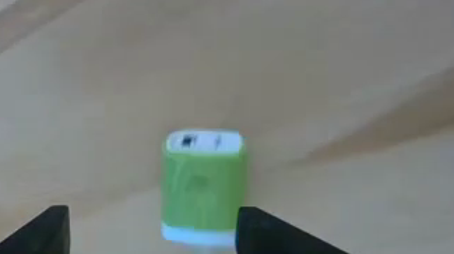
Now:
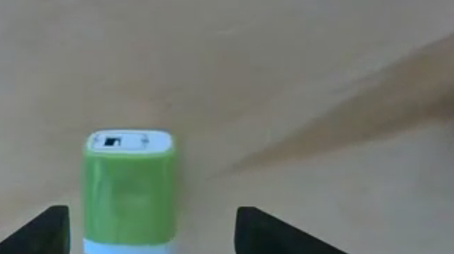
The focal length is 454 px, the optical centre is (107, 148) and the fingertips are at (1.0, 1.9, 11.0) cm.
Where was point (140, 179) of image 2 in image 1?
[212, 174]
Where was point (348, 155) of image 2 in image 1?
[409, 149]
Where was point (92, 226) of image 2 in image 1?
[171, 214]
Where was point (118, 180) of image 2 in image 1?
[192, 175]
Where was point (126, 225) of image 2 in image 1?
[199, 213]
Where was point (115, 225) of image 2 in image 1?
[190, 213]
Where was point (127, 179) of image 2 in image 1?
[200, 175]
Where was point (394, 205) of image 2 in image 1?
[453, 194]
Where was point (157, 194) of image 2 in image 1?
[226, 188]
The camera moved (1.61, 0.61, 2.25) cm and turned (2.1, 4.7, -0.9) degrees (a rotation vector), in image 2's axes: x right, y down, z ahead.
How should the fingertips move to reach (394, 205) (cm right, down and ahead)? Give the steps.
Same point in image 1: (453, 194)
Lens distortion: small
With the camera's turn undone = (453, 194) rotated by (-2.1, -4.7, 0.9) degrees = (398, 213)
Parallax in y = 213 − 205 = 8 px, too small to triangulate
Depth ≈ 15.8 cm
Right of the camera = (x − centre x) × depth ÷ focal length = (394 − 107) × 15.8 ÷ 454 = 10.0 cm
Down from the camera = (y − centre y) × depth ÷ focal length = (205 − 148) × 15.8 ÷ 454 = 2.0 cm
From the fingertips = (right, down, depth) − fingertips = (10.0, 2.0, 15.8) − (1.0, 1.9, 11.0) = (9.0, 0.1, 4.8) cm
Is that point where the fingertips would close? no
